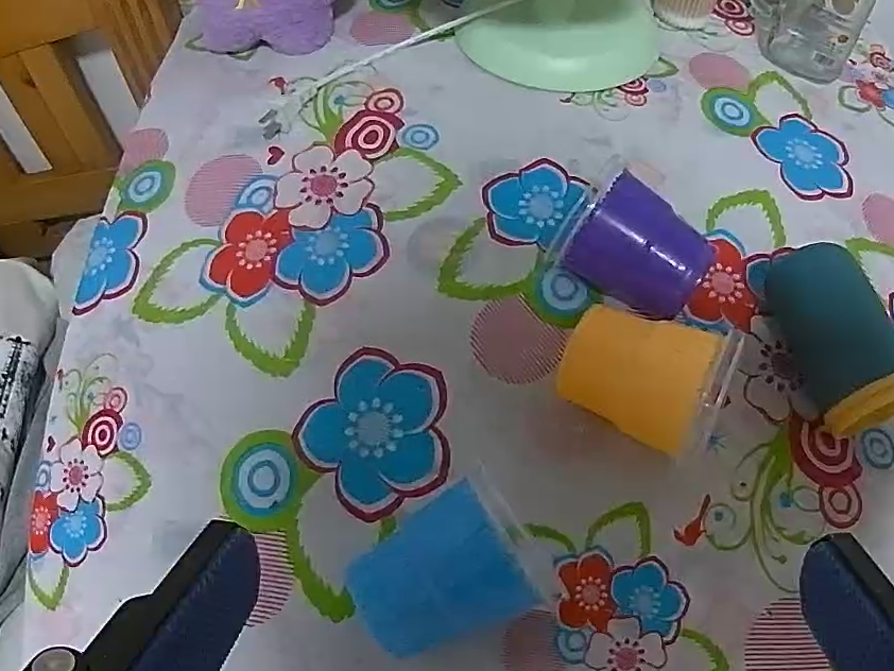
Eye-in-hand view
If a tool sweeps the light blue cup located at (439,572) rightward in the camera image, does the light blue cup located at (439,572) get closer to the orange cup located at (642,378)?
1) yes
2) no
1
Looking from the bottom of the picture upward, is the purple cup located at (630,240) seen later than the teal cup located at (834,344)?
1) yes
2) no
1
If this photo were rotated 180 degrees, would the teal cup located at (834,344) end up right of centre?
1) yes
2) no
2
After turning the printed photo 360 degrees, which side of the light blue cup located at (439,572) is the purple cup located at (630,240) on, right or left?
1) left
2) right
2
Which direction, left or right, must x grow across the image so that the teal cup located at (834,344) gets a smaller x than the purple cup located at (630,240)?
1) left
2) right
1
Suppose the robot wants the orange cup located at (642,378) dead centre in its view. Should it rotate the camera left or right?
1) right
2) left
1
